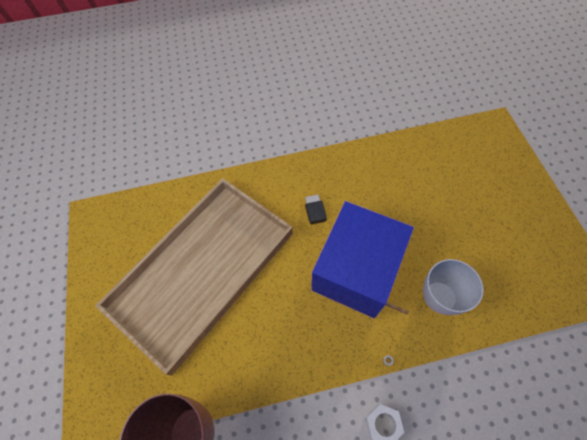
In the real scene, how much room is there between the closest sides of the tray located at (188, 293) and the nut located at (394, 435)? 0.186 m.
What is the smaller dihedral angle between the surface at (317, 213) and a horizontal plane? 1 deg.
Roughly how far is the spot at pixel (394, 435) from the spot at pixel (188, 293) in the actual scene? 0.266 m.
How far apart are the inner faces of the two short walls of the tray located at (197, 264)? 0.205 m.
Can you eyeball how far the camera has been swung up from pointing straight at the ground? 26 deg.
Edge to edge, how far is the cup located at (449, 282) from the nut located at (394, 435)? 0.109 m.
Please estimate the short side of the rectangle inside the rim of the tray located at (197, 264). 0.109 m.
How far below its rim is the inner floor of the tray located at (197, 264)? 0.017 m.
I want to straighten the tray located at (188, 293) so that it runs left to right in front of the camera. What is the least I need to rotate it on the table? 52 deg.
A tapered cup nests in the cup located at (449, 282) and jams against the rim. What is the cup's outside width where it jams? 0.054 m.
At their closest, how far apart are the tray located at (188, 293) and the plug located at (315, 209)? 0.025 m.
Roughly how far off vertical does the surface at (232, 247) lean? 90 deg.
